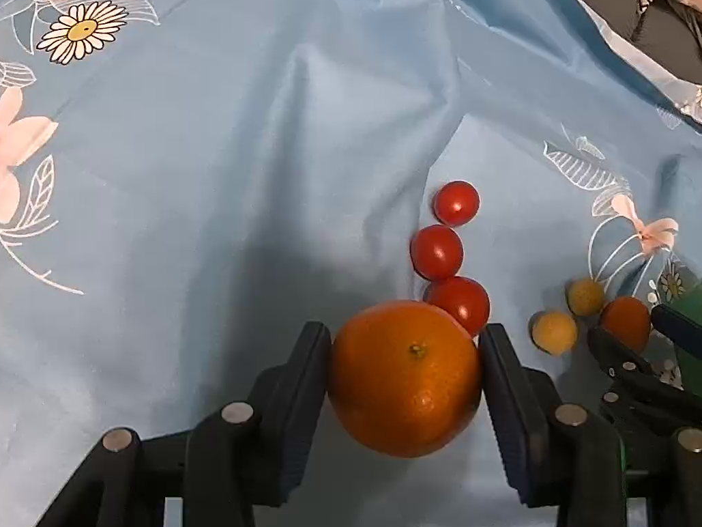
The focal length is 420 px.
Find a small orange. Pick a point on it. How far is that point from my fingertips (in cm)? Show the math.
Where the fingertips would meet: pixel (408, 338), depth ≈ 13.1 cm
Small orange: pixel (406, 366), depth ≈ 9.9 cm
Forward = object depth - fingertip depth = 9.9 - 13.1 = -3.2 cm
Right of the fingertips ≈ -0.1 cm
Down from the fingertips ≈ -0.1 cm
Total distance = √(forward² + right² + down²) = √((-3.2)² + (-0.1)² + (-0.1)²) = 3.2 cm
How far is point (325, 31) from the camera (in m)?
0.29
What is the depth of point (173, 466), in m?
0.07
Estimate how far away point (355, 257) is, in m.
0.20
